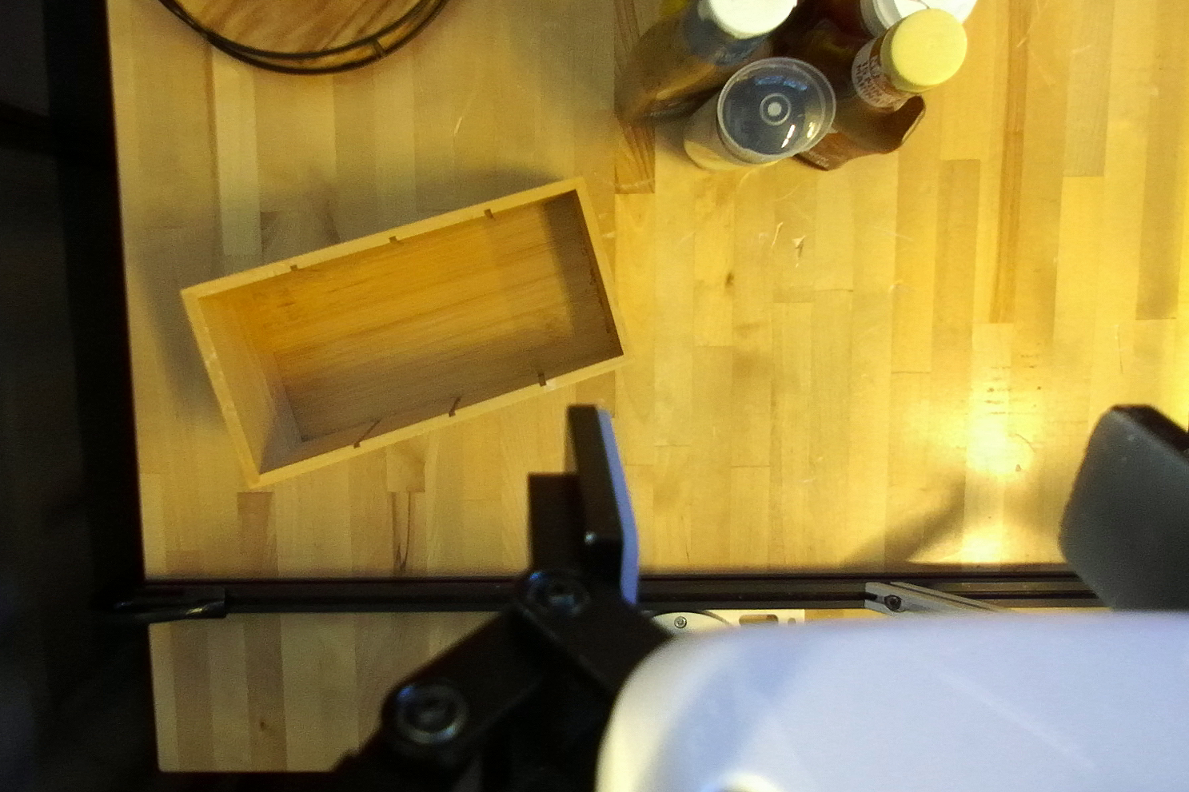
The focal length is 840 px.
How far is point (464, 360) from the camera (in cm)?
60.4
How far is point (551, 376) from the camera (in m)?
0.548
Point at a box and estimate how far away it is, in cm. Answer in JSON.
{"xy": [403, 328], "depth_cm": 60.2}
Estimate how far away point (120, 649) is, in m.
0.836
